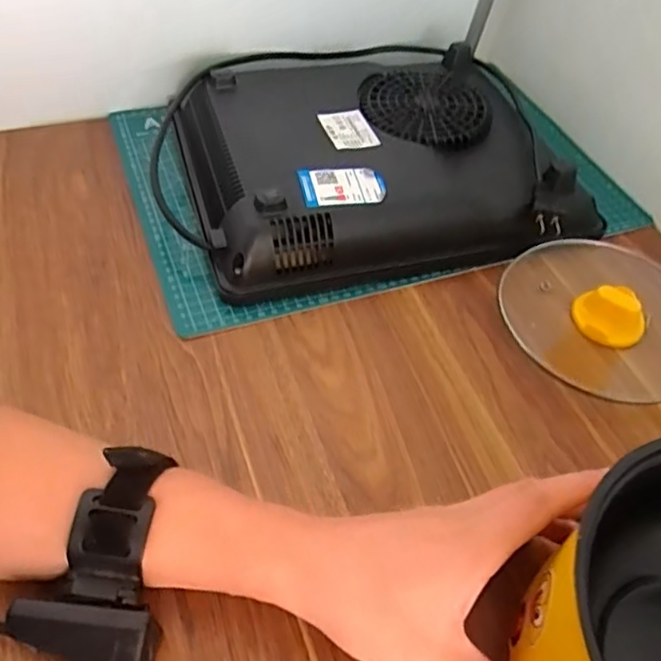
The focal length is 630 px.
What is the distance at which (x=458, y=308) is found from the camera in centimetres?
49.4

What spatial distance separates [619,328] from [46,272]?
17.37 inches

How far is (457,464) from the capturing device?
16.15 inches

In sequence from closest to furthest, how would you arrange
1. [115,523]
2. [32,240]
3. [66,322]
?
[115,523], [66,322], [32,240]

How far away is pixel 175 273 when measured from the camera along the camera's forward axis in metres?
0.49

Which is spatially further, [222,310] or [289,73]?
[289,73]

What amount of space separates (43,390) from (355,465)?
0.22 metres

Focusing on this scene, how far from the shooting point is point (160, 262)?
1.627 ft

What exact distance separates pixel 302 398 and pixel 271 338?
58 mm

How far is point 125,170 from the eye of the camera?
558 millimetres

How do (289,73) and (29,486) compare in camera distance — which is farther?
(289,73)

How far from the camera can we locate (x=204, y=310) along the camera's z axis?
464mm

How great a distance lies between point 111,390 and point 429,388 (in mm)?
219

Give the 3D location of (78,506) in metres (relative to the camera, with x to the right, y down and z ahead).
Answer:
(-0.121, 0.085, 0.302)

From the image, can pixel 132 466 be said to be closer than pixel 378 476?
Yes

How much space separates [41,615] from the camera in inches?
11.70

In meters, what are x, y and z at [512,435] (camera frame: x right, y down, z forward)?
(0.125, 0.072, 0.430)

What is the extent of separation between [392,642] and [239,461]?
15.4 cm

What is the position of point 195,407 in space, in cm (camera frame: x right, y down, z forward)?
(-8.9, 5.1, 41.3)

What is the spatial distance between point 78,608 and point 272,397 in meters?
0.17

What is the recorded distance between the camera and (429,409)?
0.43 m

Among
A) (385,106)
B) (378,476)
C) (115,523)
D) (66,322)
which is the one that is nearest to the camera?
(115,523)

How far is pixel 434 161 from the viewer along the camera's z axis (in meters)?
0.53
